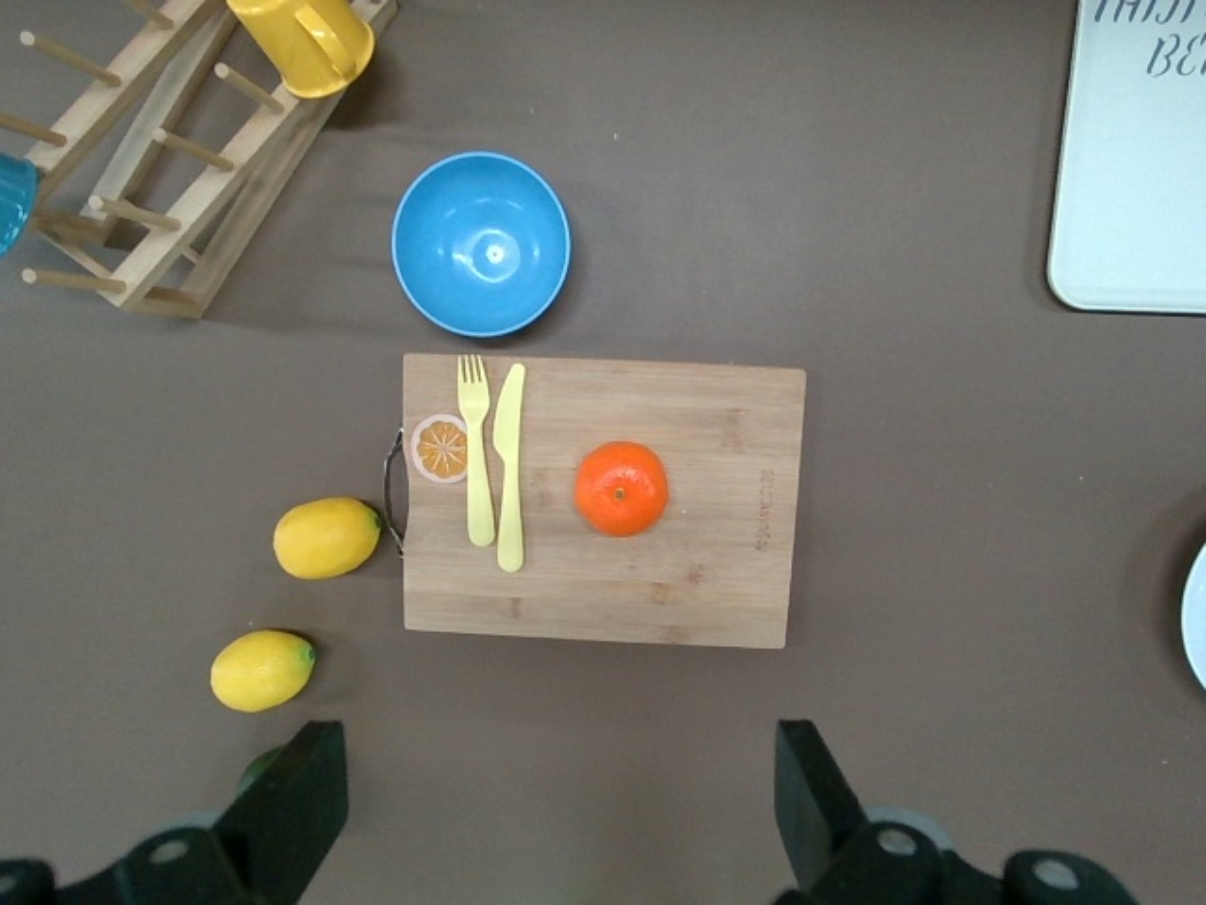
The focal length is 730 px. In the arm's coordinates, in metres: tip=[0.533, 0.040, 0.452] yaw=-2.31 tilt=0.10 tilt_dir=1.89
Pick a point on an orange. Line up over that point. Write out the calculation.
Orange: pixel (622, 491)
Going straight down, the gripper lands at: (621, 447)
Error right in the picture ≈ 0.001 m
Error up in the picture ≈ -0.028 m
Picture right, in the arm's axes = (cos(yaw), sin(yaw)) = (cos(-2.31), sin(-2.31)) = (-0.674, -0.739)
Picture up, in the arm's axes = (-sin(yaw), cos(yaw)) = (0.739, -0.674)
Move = error right * picture right + error up * picture up = 0.001 * (-0.674, -0.739) + (-0.028) * (0.739, -0.674) = (-0.021, 0.018) m
Goal = tip + move = (0.533, 0.040) + (-0.021, 0.018) = (0.512, 0.058) m
Distance to move = sqrt((-0.021)^2 + 0.018^2) = 0.028 m
Lined up before the move (within 0.02 m)? 0.028 >= 0.02, so no
